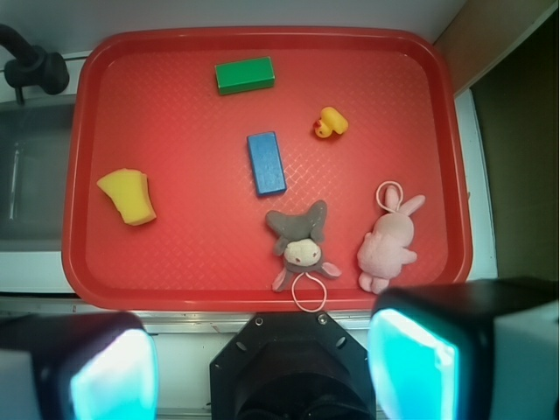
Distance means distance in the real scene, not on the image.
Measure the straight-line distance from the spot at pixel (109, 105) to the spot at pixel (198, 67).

0.112 metres.

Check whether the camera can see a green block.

Yes.

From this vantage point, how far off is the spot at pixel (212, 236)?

0.313 metres.

